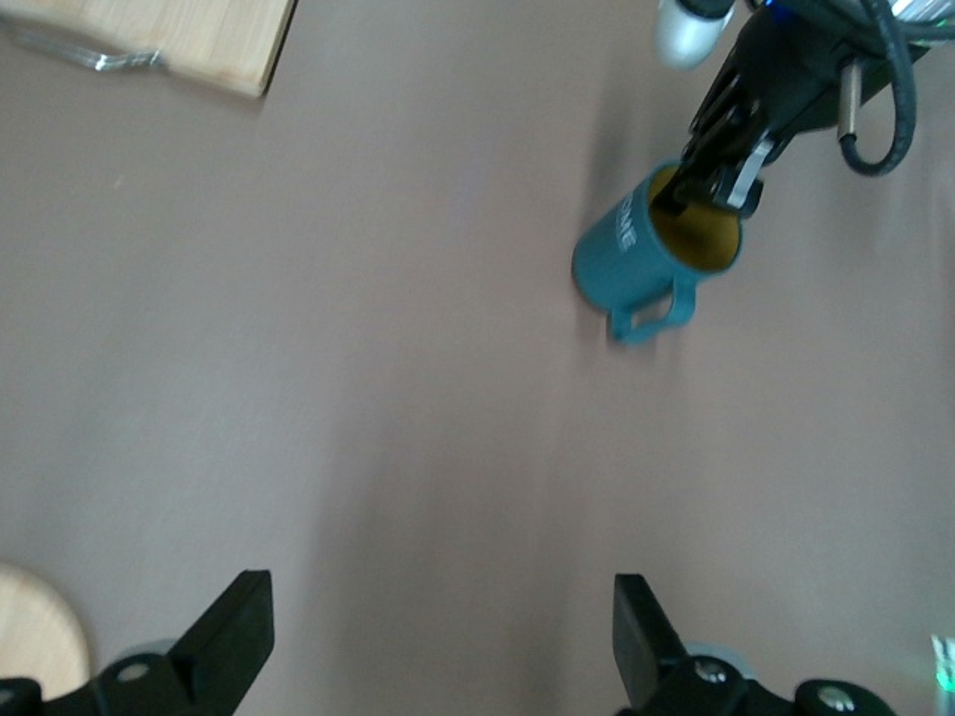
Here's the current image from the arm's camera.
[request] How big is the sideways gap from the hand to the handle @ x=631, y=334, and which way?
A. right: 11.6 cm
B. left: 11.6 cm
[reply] A. right: 11.6 cm
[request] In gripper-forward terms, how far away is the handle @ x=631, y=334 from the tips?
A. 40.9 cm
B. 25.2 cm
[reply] B. 25.2 cm
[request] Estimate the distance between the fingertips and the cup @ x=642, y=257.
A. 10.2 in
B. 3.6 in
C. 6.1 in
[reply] A. 10.2 in
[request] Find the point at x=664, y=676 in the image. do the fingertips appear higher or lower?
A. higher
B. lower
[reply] A. higher
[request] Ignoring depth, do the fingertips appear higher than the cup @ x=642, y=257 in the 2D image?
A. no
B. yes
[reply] A. no
